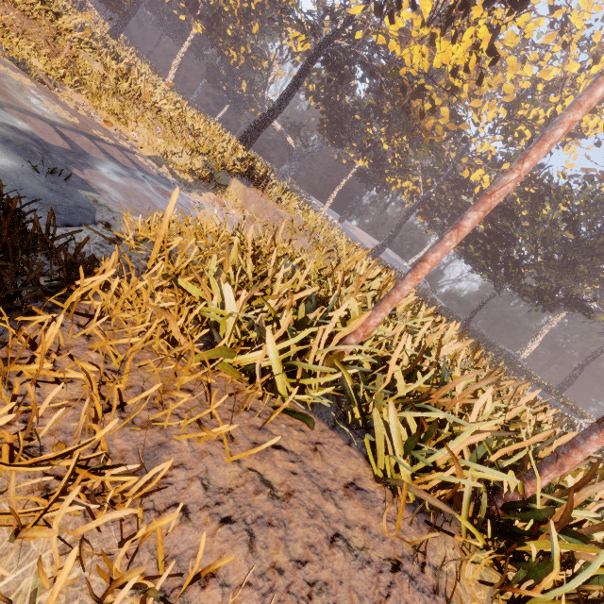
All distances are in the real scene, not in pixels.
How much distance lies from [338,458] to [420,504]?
0.85m

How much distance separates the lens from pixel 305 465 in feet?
8.01

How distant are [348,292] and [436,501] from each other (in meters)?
3.61

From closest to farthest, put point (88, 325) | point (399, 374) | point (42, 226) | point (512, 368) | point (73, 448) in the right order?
point (73, 448)
point (88, 325)
point (399, 374)
point (42, 226)
point (512, 368)

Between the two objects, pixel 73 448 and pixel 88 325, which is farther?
pixel 88 325

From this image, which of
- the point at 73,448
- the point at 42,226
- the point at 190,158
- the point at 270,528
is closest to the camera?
the point at 73,448

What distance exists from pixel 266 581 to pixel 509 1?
83.9 ft

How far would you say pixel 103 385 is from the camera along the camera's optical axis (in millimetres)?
2092

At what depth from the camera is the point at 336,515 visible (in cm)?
216

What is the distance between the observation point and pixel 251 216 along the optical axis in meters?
13.6

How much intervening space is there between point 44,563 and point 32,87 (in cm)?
1229

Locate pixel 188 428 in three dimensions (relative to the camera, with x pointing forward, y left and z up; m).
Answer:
(2.17, 0.82, -0.91)

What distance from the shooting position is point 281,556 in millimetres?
1709

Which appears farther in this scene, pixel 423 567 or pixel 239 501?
pixel 423 567

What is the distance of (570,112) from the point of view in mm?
2555

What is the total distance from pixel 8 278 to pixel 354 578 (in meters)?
2.93

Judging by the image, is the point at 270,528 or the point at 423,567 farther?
the point at 423,567

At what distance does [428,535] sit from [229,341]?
2247mm

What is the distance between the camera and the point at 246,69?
67125 mm

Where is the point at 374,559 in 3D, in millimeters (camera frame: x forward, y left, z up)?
(2014, -481, -1715)

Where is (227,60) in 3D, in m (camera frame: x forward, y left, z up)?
(67.62, 16.59, 53.99)

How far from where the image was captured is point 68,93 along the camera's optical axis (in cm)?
1035

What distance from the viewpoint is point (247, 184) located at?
14.3m
